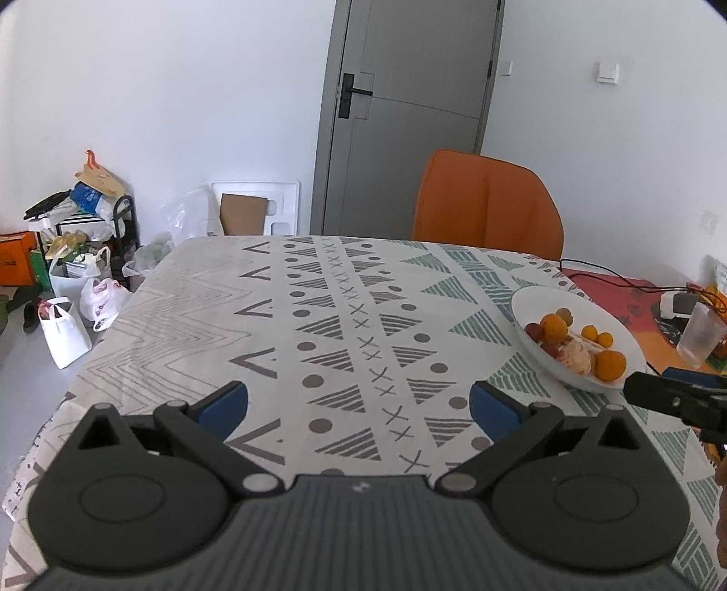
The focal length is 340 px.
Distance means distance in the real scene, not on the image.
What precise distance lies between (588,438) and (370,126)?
170.5 cm

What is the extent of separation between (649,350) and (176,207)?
1.78 metres

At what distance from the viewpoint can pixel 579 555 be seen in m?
0.03

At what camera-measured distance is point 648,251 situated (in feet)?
2.38

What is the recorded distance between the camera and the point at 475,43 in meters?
1.31

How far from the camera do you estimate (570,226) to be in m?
1.07

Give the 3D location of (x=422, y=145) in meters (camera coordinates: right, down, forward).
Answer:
(0.319, -0.819, 1.598)

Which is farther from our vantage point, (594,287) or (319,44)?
(319,44)

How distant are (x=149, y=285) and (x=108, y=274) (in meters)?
1.26

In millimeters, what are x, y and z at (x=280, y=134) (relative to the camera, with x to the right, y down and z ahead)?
(-388, -820, 1464)

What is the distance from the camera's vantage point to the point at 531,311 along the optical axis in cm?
40.2

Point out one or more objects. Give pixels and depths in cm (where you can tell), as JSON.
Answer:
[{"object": "grey door", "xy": [409, 114], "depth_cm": 150.0}, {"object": "clear cup", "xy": [700, 334]}]

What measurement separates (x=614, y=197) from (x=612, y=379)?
0.88m

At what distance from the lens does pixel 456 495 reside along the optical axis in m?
0.06

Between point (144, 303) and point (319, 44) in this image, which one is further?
point (319, 44)

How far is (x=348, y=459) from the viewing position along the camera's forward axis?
8.96 inches

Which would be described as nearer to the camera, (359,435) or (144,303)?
(359,435)

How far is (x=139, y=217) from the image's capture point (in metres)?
1.52
